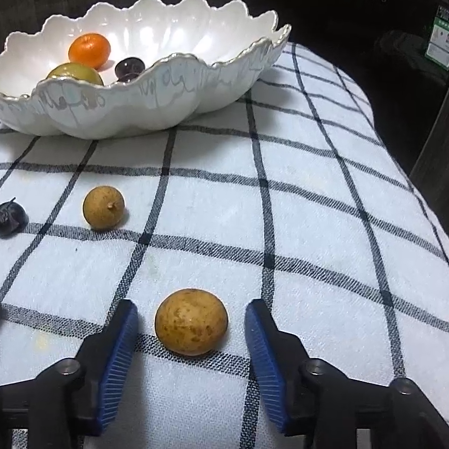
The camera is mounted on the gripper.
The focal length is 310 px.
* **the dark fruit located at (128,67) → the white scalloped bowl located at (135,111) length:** 116 mm
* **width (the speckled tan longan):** 27 mm
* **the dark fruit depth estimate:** 255 mm
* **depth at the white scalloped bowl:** 171 mm
